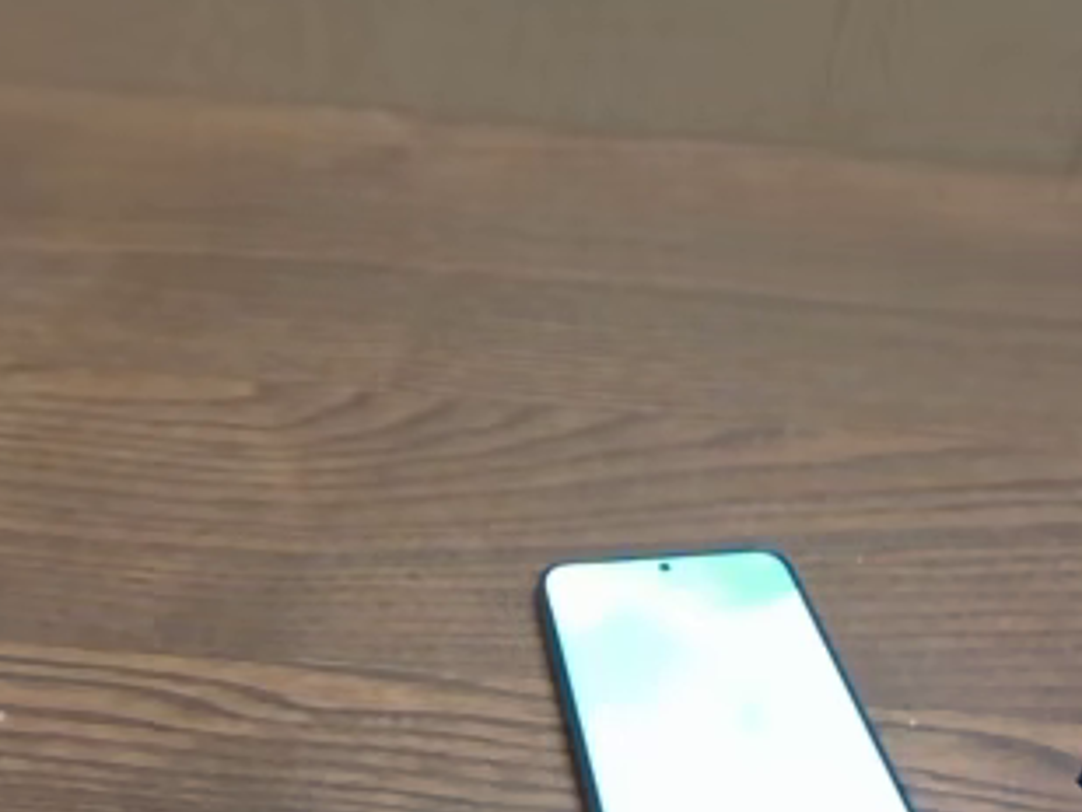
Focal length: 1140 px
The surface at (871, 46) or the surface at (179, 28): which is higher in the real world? The surface at (871, 46)
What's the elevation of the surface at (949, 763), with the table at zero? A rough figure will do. 0 millimeters
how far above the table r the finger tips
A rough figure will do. 167 millimeters
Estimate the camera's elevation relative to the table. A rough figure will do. 245 millimeters
